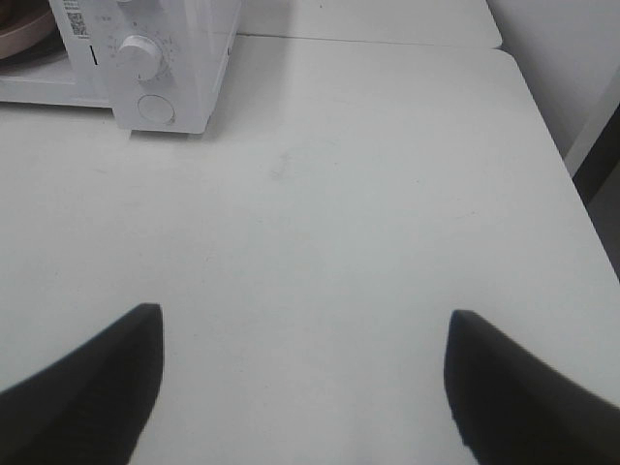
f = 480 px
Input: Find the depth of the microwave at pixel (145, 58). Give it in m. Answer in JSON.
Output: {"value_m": 0.439}
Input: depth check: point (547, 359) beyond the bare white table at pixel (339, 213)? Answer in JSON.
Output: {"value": false}
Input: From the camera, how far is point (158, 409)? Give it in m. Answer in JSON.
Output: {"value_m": 0.344}
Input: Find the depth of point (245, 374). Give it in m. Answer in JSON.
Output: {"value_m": 0.361}
